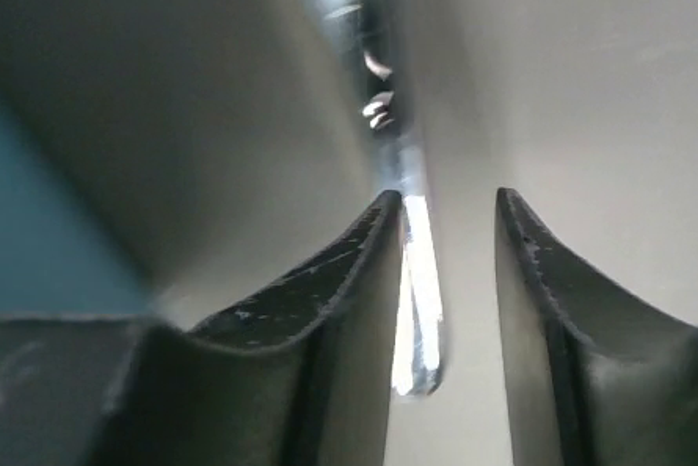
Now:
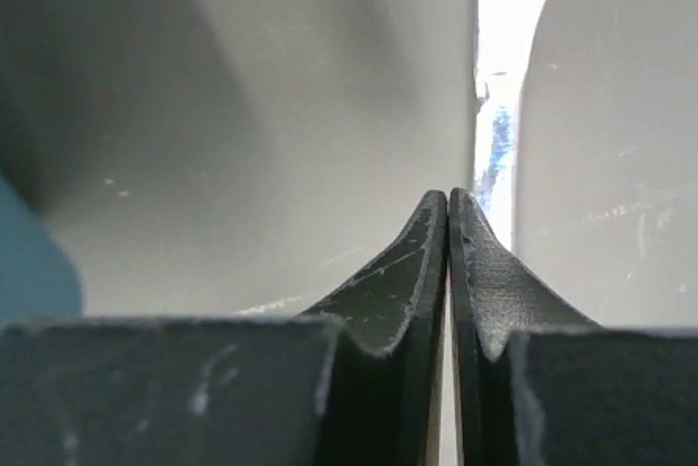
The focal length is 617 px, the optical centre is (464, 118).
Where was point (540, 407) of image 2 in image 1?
on the gripper
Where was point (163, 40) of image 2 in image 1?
[223, 180]
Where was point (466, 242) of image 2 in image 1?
on the gripper
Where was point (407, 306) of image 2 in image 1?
on the gripper
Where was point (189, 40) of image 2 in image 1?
[246, 180]
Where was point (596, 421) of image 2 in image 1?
on the gripper
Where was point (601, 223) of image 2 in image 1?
hidden
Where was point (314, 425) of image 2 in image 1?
on the gripper
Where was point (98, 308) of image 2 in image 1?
hidden
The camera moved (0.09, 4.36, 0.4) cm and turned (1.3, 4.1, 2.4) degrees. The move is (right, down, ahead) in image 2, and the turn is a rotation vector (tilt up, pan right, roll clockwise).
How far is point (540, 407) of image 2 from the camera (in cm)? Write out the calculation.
Match in image 1: it moves with the camera, so can't triangulate
Depth: about 3.1 cm
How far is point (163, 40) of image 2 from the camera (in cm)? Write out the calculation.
Match in image 1: (223, 180)
Lens distortion: small
Corrected for the turn = (223, 180) rotated by (-1.3, -4.1, -2.4) degrees = (173, 208)
Disparity in y = 208 - 40 = 168 px
Pixels from centre = 208 - 118 = 90 px
Depth = (focal length * move down - pixels from centre * move ahead) / disparity = (617 * 4.36 - 90 * 0.4) / 168 = (2690.12 - 36) / 168 = 2654.12 / 168 = 15.8 cm
